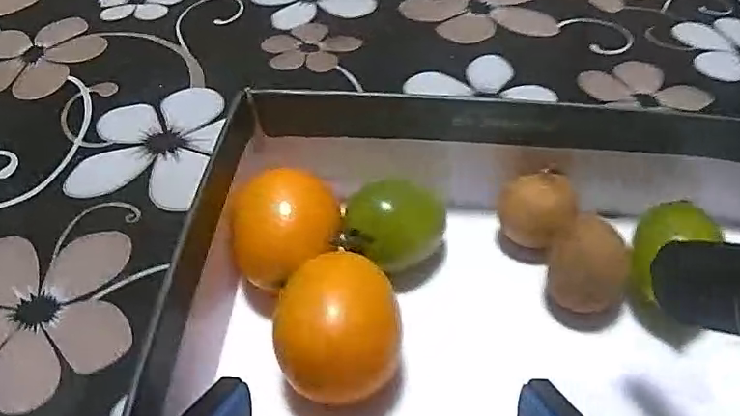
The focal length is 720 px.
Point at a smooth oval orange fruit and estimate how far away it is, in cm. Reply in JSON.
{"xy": [335, 315], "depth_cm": 16.6}
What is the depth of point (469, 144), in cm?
21.4
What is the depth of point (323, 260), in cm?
17.7
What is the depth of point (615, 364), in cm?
19.1
